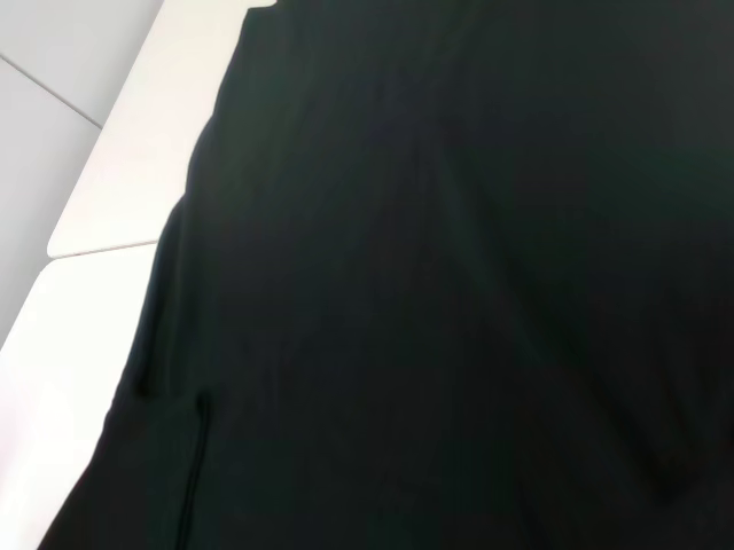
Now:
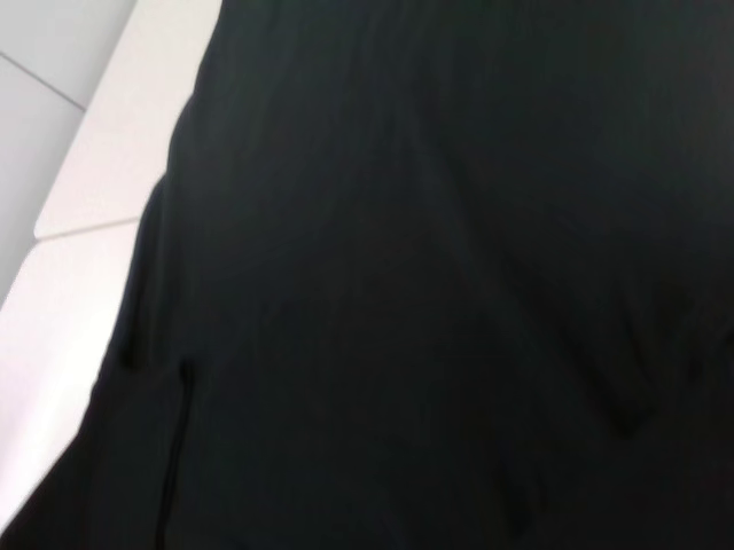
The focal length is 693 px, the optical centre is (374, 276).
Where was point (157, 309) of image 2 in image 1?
[174, 337]
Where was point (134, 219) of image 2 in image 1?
[153, 241]
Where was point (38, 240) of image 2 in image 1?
[52, 258]
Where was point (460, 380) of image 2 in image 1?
[491, 429]
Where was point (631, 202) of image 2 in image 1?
[671, 252]
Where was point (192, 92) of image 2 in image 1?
[211, 116]
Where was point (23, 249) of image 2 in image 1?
[35, 266]
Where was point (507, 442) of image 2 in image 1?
[542, 498]
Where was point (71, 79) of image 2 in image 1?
[88, 96]
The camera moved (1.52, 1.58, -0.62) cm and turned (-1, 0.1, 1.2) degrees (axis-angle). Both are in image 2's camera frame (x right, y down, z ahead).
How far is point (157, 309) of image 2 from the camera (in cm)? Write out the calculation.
Match in image 1: (174, 337)
Lens distortion: small
Without the rotation = (174, 337) rotated by (1, -0.1, -1.2) degrees = (174, 329)
Disparity in y = 329 − 309 = 20 px
Pixels from centre = 329 − 276 = 53 px
Depth = (focal length × move down − pixels from centre × move ahead) / disparity = (693 × 1.58 − 53 × (-0.62)) / 20 = (1094.94 − (-32.86)) / 20 = 1127.8 / 20 = 56.4 cm
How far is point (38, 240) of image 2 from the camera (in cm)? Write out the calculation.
Match in image 1: (52, 258)
Lens distortion: small
Without the rotation = (52, 258) rotated by (1, -0.1, -1.2) degrees = (50, 253)
Disparity in y = 253 − 240 = 13 px
Pixels from centre = 253 − 276 = -23 px
Depth = (focal length × move down − pixels from centre × move ahead) / disparity = (693 × 1.58 − (-23) × (-0.62)) / 13 = (1094.94 − 14.26) / 13 = 1080.68 / 13 = 83.1 cm
